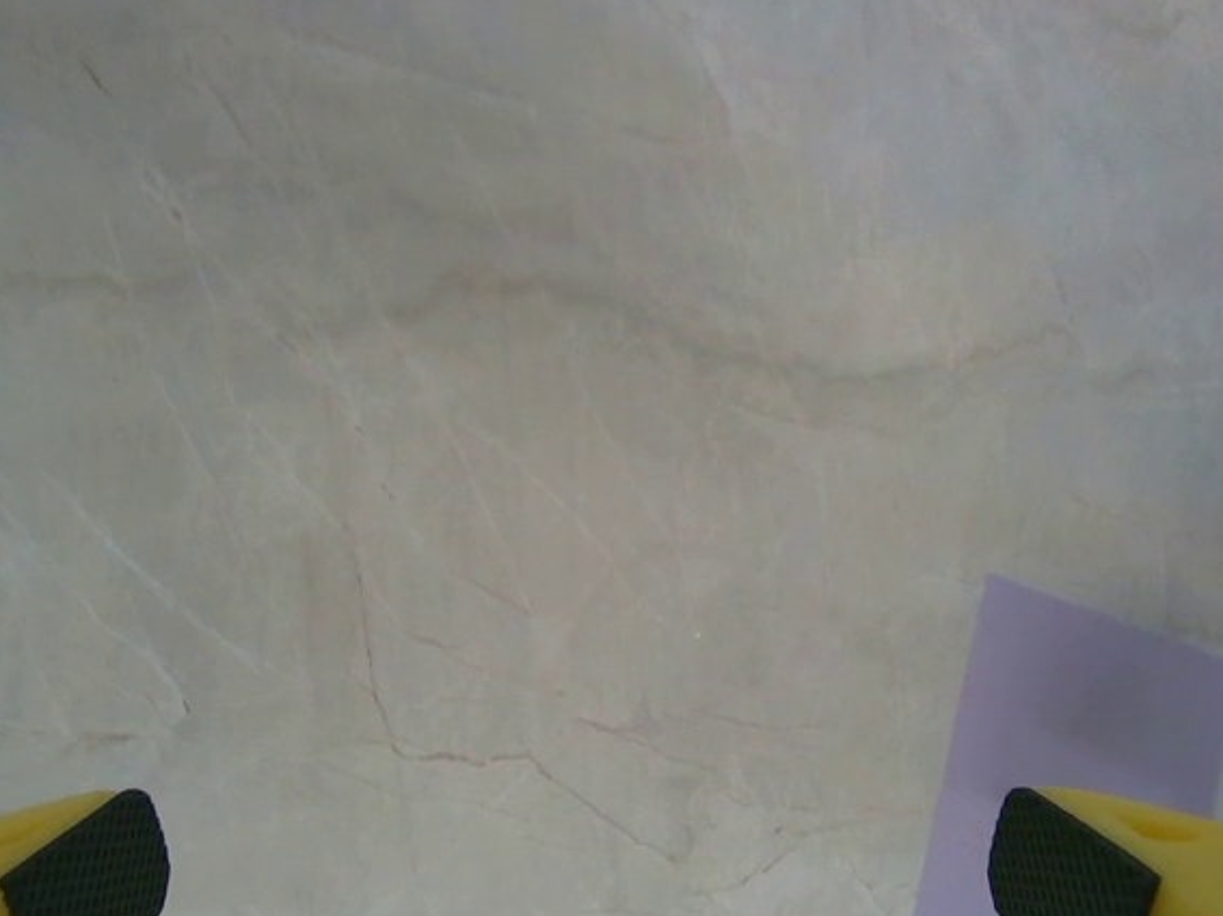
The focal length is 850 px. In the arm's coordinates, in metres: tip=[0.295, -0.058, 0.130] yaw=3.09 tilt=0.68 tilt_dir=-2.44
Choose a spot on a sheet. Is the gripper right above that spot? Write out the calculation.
Sheet: pixel (1066, 729)
Where the gripper would land: (319, 668)
Offset right in the image ~ 0.285 m
Offset up in the image ~ -0.052 m
Image right, in the arm's axes = (cos(yaw), sin(yaw)) = (cos(3.09), sin(3.09)) = (-0.999, 0.052)
Image up, in the arm's axes = (-sin(yaw), cos(yaw)) = (-0.052, -0.999)
Move = offset right * image right + offset up * image up = 0.285 * (-0.999, 0.052) + (-0.052) * (-0.052, -0.999) = (-0.282, 0.067) m
Goal = tip + move = (0.295, -0.058) + (-0.282, 0.067) = (0.013, 0.009) m
Distance to move = sqrt((-0.282)**2 + 0.067**2) = 0.290 m
Lined up (within 0.02 m)? 0.290 >= 0.02, so no
